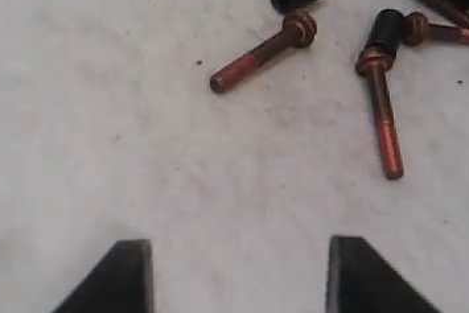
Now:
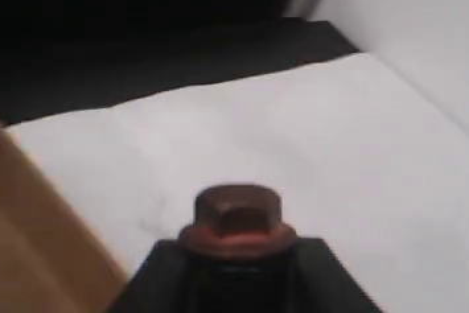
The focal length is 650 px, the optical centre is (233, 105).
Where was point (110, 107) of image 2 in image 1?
out of view
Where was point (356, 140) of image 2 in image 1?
out of view
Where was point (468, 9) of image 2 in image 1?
out of view
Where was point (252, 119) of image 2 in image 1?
out of view
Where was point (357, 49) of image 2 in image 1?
out of view
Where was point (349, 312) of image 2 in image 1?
on the gripper
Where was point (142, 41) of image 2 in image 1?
out of view
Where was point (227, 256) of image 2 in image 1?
moved
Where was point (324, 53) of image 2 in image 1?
out of view
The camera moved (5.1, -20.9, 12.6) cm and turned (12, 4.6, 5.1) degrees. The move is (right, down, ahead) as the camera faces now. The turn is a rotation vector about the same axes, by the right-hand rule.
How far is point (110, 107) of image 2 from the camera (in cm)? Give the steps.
Match in image 1: out of view, so can't triangulate
Estimated depth ≈ 51.1 cm
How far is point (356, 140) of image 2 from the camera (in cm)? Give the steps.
Match in image 1: out of view, so can't triangulate
Estimated depth ≈ 61.0 cm
